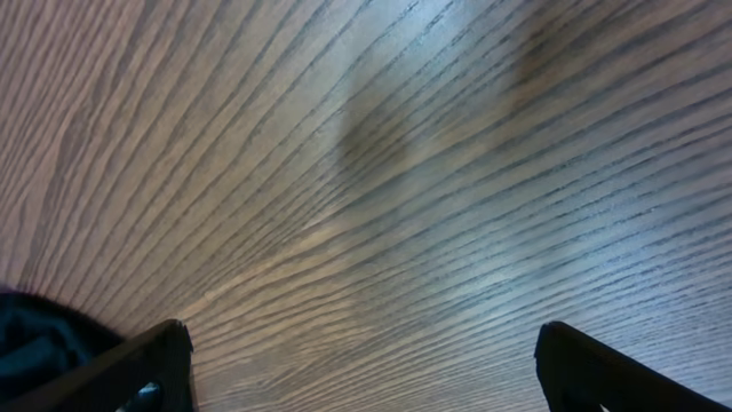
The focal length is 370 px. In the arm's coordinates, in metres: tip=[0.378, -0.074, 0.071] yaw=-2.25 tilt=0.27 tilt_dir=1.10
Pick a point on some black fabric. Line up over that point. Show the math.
Black fabric: at (54, 339)
Where the gripper would land: (411, 202)
Offset right in the picture ~ -0.288 m
Offset up in the picture ~ -0.168 m
Picture right, in the arm's axes = (cos(yaw), sin(yaw)) = (cos(-2.25), sin(-2.25)) = (-0.628, -0.778)
Picture up, in the arm's axes = (-sin(yaw), cos(yaw)) = (0.778, -0.628)
Move = offset right * picture right + offset up * picture up = -0.288 * (-0.628, -0.778) + (-0.168) * (0.778, -0.628) = (0.050, 0.330) m
New position = tip + move = (0.378, -0.074) + (0.050, 0.330) = (0.428, 0.256) m
Distance to move = sqrt(0.050**2 + 0.330**2) = 0.334 m
Lined up before moving (within 0.02 m)? 0.334 >= 0.02, so no
